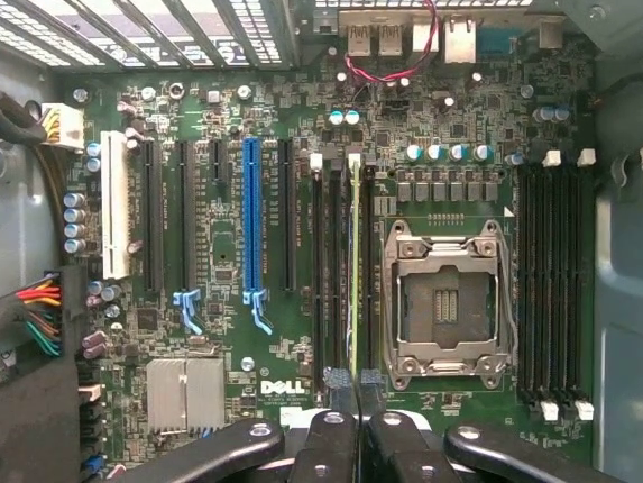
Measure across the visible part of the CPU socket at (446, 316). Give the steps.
Actual size: about 8.4 cm
Opposite edges: (446, 238), (447, 376)
Apparent size = sqrt((447 - 446)^2 + (376 - 238)^2) = 138 px
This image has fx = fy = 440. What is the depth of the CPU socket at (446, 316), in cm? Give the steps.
Depth = focal length * actual size / apparent size = 440 * 8.4 / 138 = 26.8 cm
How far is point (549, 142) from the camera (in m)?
0.27
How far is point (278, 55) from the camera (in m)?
0.25
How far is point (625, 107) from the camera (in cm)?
24.1
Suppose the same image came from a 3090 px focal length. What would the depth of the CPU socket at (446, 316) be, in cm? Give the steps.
Depth = focal length * actual size / apparent size = 3090 * 8.4 / 138 = 188.1 cm
